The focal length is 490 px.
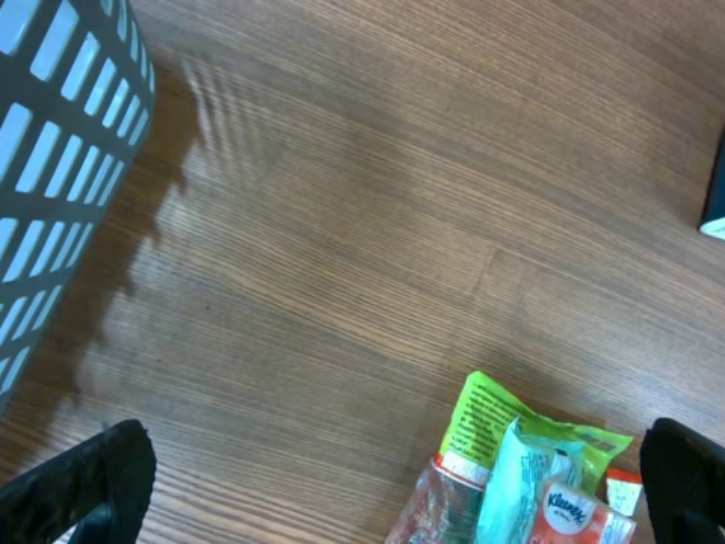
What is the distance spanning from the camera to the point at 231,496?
0.335m

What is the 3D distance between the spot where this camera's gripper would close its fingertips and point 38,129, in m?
0.179

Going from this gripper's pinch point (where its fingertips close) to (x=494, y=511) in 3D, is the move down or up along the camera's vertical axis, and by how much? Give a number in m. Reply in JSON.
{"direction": "down", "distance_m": 0.122}

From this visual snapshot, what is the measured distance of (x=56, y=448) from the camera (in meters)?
0.322

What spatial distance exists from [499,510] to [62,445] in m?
0.281

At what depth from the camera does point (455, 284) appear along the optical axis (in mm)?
349

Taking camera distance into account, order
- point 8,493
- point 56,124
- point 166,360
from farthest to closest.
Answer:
point 166,360
point 56,124
point 8,493

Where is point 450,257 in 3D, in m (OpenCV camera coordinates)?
(0.064, -0.010, 0.348)

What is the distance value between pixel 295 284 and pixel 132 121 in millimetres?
135

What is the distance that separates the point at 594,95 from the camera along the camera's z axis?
35.8cm

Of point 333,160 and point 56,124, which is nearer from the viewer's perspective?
point 56,124

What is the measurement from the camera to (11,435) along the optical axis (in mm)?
318

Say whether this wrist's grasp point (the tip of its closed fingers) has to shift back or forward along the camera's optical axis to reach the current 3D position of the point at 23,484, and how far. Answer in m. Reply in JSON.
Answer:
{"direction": "back", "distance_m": 0.023}

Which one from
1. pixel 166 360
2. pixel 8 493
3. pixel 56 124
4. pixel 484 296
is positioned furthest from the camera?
pixel 484 296

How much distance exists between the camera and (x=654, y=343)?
1.211ft

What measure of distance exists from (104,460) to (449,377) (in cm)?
29.0

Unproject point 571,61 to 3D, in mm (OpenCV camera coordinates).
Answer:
(157, -158, 355)

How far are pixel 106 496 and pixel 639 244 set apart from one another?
15.22 inches

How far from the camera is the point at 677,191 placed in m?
0.368

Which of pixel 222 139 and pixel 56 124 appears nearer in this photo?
pixel 56 124

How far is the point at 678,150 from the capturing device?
368 millimetres

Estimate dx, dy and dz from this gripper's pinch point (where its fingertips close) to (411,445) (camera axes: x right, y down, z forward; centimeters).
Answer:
(2.9, 9.0, 25.3)

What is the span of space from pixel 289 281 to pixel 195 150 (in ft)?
0.341

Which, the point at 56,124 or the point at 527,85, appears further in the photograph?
the point at 527,85

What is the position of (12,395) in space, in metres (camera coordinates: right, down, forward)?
(-0.214, 0.076, 0.316)

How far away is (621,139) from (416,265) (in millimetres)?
189

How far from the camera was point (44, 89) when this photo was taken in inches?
7.06
